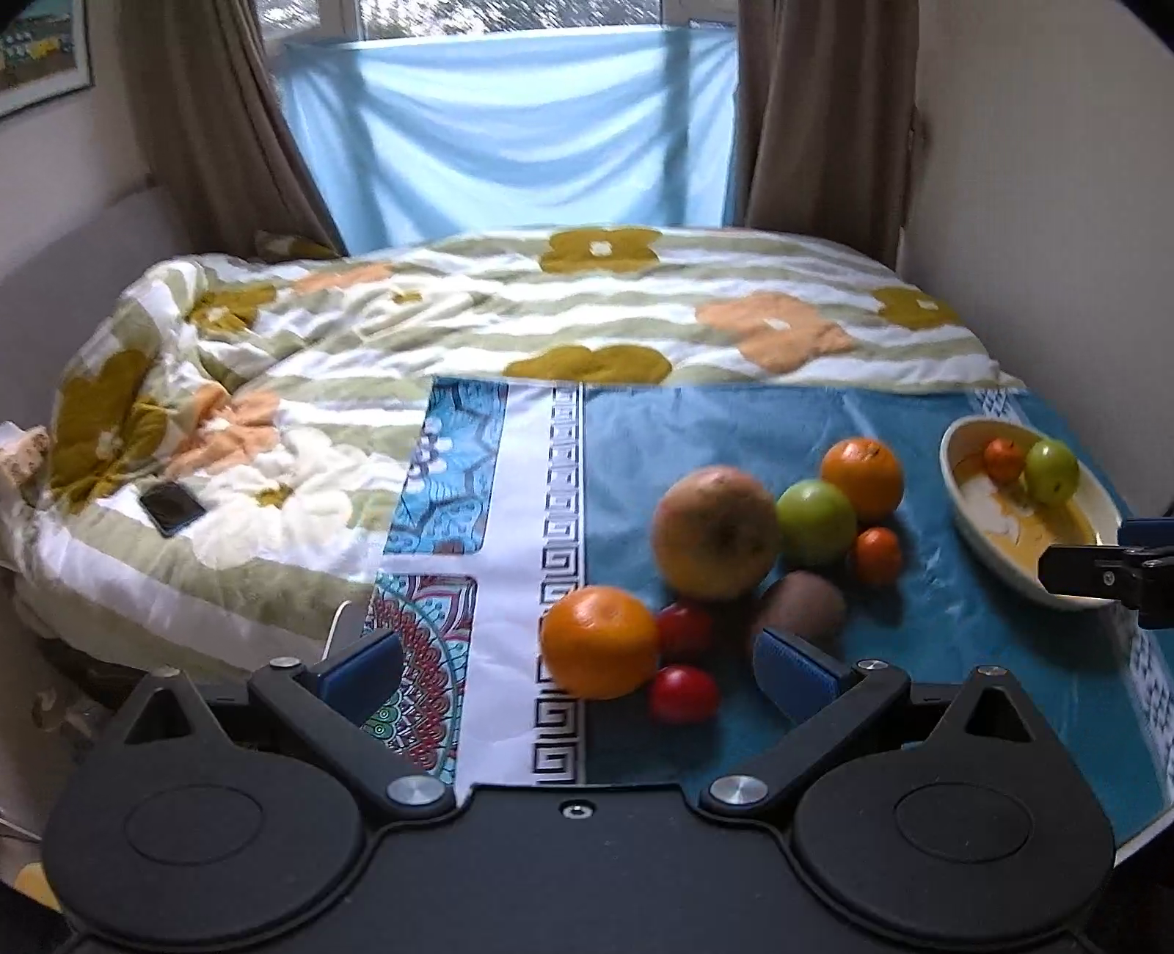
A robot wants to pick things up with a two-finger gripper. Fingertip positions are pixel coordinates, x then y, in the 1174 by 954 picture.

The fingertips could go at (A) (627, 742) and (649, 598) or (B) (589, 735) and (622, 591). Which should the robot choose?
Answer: B

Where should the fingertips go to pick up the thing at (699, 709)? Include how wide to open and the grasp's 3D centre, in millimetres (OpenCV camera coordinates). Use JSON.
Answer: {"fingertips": [[525, 700], [670, 617]], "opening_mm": 89, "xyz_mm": [12, 76, 272]}

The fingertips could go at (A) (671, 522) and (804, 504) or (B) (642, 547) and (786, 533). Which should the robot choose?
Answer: B

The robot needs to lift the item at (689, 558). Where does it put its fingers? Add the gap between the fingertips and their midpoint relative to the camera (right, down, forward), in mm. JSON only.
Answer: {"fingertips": [[639, 521], [794, 544]], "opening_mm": 87, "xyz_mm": [76, 13, 291]}

